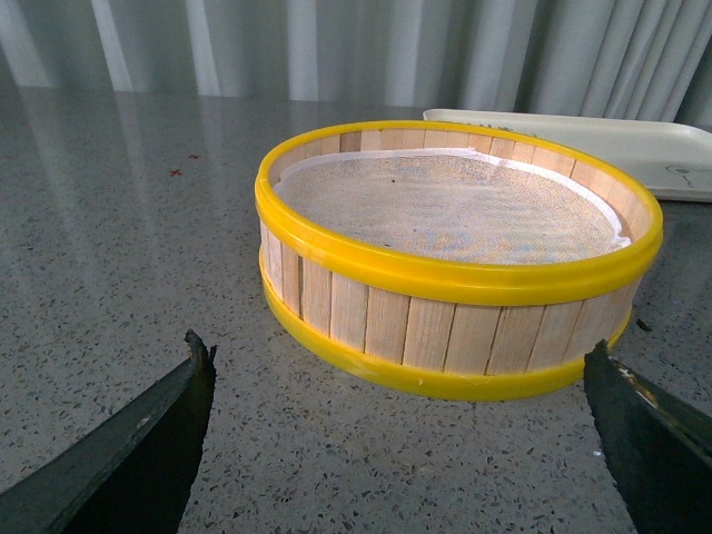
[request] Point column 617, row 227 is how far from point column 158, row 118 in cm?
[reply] 56.3
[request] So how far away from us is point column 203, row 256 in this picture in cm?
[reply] 28.9
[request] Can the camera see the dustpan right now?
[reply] no
